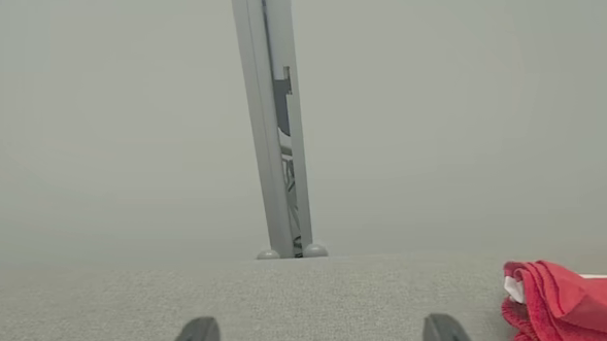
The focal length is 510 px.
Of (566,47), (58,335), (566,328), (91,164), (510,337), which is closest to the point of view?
(566,328)

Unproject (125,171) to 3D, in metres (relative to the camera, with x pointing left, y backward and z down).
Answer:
(0.265, -0.778, 0.003)

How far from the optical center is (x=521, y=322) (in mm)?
301

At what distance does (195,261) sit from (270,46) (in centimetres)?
34.1

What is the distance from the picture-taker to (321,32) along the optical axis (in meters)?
0.710

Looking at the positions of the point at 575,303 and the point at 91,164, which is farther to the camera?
the point at 91,164

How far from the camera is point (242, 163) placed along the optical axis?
2.502ft

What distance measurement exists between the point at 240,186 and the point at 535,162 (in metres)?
0.424

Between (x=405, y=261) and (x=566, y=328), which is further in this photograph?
(x=405, y=261)

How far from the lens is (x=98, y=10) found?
71.7 cm

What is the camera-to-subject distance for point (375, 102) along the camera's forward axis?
72.9 centimetres

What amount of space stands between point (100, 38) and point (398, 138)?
0.419m

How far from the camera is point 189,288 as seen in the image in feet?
1.426

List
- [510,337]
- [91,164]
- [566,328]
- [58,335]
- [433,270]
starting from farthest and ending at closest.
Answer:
[91,164]
[433,270]
[58,335]
[510,337]
[566,328]

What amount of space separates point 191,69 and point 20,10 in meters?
0.231

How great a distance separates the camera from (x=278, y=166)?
0.765 metres

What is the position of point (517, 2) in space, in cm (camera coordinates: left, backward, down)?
(-26.4, -67.6, -20.3)

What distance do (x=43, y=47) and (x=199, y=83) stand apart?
212 millimetres

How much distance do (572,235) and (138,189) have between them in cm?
65.9

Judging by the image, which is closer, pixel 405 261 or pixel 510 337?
pixel 510 337

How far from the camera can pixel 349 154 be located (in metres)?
0.753

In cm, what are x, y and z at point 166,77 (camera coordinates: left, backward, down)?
(18.5, -73.5, -12.1)

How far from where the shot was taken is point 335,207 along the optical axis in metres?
0.781
